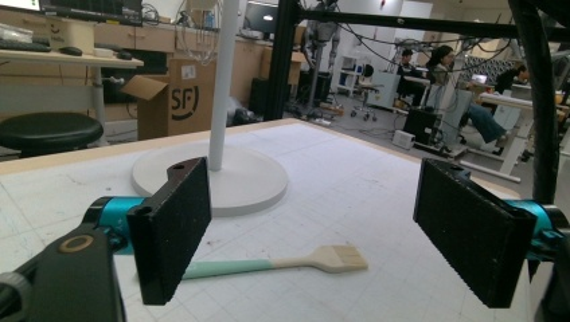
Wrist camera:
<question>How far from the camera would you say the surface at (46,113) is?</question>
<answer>Approximately 1.134 m</answer>
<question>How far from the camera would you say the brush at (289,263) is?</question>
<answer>Approximately 0.266 m</answer>
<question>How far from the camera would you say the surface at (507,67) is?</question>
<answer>Approximately 3.701 m</answer>
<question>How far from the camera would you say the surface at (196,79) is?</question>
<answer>Approximately 1.806 m</answer>
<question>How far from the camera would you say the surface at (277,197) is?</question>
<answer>Approximately 0.370 m</answer>
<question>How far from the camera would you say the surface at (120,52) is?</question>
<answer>Approximately 1.554 m</answer>
